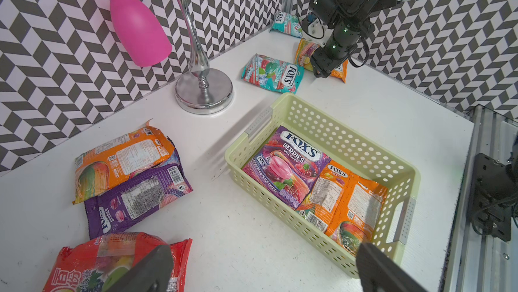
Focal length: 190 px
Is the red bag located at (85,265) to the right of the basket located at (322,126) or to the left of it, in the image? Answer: Left.
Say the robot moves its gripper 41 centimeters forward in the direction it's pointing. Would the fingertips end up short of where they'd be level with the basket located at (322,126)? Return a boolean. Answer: False
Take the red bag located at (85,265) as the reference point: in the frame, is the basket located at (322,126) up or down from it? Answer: Up.
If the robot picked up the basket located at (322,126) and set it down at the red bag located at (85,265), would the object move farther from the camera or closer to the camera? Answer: Closer.
